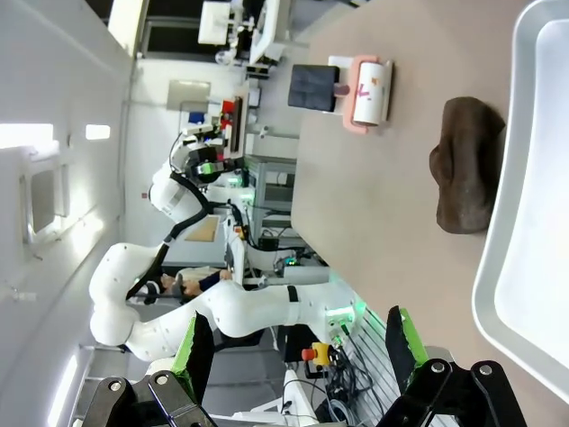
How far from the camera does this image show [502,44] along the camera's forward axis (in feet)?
0.943

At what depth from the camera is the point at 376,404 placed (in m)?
0.714

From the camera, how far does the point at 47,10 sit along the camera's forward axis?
5.984 feet

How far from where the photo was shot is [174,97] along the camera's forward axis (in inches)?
206.10

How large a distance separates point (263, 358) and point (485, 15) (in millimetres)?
4287

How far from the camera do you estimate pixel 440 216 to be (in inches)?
14.20

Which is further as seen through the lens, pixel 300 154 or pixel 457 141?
pixel 300 154

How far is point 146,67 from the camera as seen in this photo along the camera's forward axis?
493.6 centimetres

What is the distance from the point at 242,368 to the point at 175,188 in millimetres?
3550

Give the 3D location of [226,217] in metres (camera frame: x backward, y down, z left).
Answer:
(-2.988, 0.036, 0.531)

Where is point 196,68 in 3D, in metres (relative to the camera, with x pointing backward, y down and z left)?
(-5.256, -2.528, 1.532)

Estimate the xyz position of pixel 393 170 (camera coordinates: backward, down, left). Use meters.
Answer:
(-0.519, -0.071, -0.179)

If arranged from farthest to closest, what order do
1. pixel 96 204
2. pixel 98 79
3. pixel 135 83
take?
1. pixel 135 83
2. pixel 96 204
3. pixel 98 79

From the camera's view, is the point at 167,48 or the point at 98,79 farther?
the point at 167,48

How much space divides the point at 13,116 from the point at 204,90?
3.920 metres

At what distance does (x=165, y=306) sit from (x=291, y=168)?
314.3cm

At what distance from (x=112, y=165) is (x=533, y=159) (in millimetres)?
5189

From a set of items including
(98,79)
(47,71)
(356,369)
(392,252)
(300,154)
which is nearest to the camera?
(392,252)

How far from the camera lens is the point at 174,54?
5.049 metres

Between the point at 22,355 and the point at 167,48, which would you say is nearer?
the point at 22,355

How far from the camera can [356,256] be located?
628 millimetres

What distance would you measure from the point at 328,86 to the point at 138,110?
5430 millimetres

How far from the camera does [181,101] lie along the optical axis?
5.294 m
